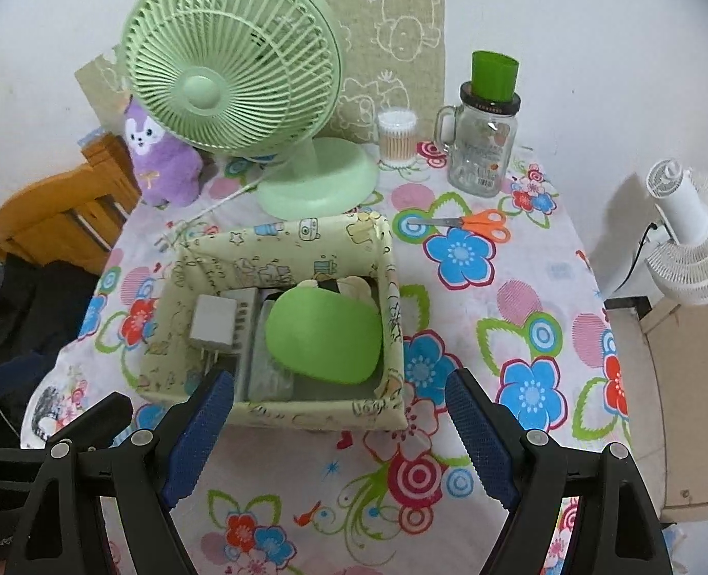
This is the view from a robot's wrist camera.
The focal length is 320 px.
Operator: which one is more distant the point at x=509, y=285 or the point at x=122, y=271
Robot: the point at x=122, y=271
Operator: Straight-line distance, the point at x=237, y=43 to the point at x=325, y=296? A rough figure will do.
Robot: 210 millimetres
Operator: Given 200 millimetres, is the point at x=91, y=343 nearer the camera than that? Yes or no?
Robot: no
